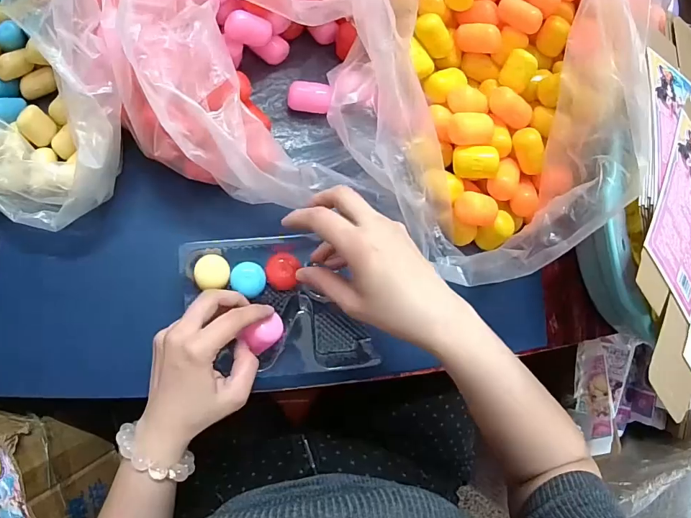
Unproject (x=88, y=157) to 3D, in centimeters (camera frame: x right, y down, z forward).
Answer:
(-21.4, -8.7, 32.4)

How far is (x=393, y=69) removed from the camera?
330mm

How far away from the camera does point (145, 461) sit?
30.3 centimetres

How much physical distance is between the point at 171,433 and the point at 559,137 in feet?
1.411

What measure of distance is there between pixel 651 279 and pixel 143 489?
46.7 centimetres

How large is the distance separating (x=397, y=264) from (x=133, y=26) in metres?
0.280

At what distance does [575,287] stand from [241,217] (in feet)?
1.306

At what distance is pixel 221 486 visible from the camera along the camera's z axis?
43.1cm

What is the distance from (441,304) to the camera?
301 mm

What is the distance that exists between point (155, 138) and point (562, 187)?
38.0cm

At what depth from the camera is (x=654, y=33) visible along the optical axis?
0.351 meters

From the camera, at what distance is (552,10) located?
0.369 meters

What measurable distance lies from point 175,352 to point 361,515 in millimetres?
181

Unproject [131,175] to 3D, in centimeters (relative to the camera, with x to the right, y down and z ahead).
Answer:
(-20.9, -8.3, 39.7)

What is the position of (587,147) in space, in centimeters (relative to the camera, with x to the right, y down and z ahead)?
(20.7, -9.2, 32.9)

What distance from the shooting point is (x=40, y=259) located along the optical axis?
373 millimetres

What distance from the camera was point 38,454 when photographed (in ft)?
1.145

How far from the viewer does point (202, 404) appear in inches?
12.55
